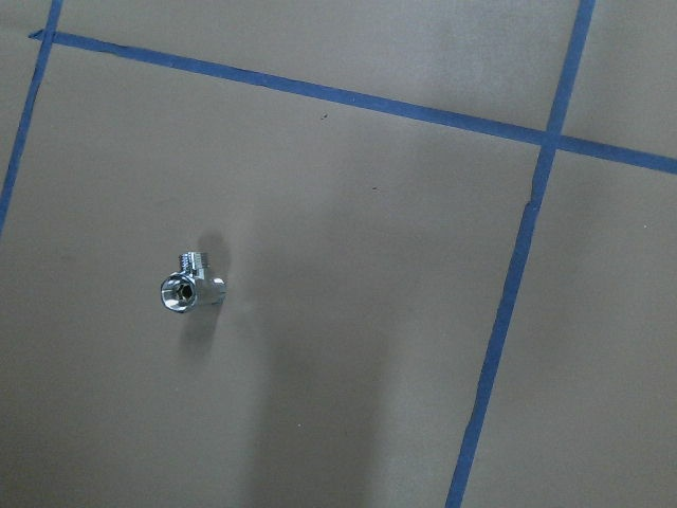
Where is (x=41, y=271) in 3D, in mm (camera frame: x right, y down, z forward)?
(-239, 15, 392)

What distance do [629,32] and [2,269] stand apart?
0.504m

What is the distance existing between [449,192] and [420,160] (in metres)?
0.031

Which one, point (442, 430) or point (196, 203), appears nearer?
point (442, 430)

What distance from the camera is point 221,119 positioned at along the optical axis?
0.373m

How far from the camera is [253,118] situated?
0.370m

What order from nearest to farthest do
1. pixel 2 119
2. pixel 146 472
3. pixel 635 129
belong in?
pixel 635 129 < pixel 146 472 < pixel 2 119

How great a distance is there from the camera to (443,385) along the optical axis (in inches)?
13.47

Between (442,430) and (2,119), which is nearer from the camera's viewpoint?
(442,430)

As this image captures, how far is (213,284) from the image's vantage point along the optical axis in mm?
348

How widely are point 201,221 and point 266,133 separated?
0.271 ft

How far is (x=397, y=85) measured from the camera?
0.354 meters

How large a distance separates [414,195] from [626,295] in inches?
6.18

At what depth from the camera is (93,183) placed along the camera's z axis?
0.388m

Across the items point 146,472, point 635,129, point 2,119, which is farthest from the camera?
point 2,119

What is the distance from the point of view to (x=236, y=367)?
365 millimetres

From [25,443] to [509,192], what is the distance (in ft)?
1.375

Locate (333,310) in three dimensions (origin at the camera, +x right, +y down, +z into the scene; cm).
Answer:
(-0.4, 4.2, 35.6)

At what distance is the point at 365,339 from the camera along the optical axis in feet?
1.152

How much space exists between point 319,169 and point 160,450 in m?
0.244

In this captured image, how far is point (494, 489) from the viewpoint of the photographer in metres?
0.335

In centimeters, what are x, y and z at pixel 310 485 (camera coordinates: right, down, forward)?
(-2.1, 16.8, 35.3)

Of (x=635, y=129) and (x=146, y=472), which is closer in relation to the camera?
(x=635, y=129)
